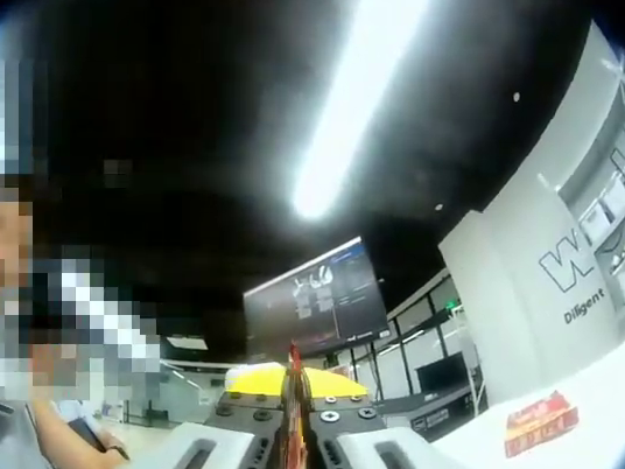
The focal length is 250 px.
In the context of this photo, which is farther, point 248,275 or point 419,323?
point 419,323

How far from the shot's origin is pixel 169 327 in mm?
4001

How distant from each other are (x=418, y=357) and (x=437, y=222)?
8.529 ft

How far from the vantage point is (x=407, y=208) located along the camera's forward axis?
8.433 feet

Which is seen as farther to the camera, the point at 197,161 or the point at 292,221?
the point at 292,221

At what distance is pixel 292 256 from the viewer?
2.929 m

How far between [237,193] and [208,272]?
1.315 meters

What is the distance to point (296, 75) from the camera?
4.856 feet

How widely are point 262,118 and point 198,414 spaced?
16.757 ft

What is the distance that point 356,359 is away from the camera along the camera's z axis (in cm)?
549.4

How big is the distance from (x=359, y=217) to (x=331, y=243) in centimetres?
46.9

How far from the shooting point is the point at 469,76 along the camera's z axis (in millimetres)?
1448

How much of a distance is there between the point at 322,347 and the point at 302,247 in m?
2.104

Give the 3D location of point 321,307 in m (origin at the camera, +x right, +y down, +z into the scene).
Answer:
(0.032, 0.250, 0.822)

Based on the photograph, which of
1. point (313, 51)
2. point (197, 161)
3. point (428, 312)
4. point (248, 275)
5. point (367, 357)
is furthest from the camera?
point (367, 357)

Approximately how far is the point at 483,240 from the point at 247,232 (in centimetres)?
266.8

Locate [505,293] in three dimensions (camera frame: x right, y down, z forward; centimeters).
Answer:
(204.8, 56.2, 195.3)

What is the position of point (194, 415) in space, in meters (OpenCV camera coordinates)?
(-2.279, 3.542, 3.452)

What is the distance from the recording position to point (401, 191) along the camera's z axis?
2389mm

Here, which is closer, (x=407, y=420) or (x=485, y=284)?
(x=407, y=420)

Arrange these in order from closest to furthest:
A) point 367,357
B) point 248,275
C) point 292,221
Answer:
point 292,221 → point 248,275 → point 367,357

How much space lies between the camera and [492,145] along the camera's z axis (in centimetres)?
194.7

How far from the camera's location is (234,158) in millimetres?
1933
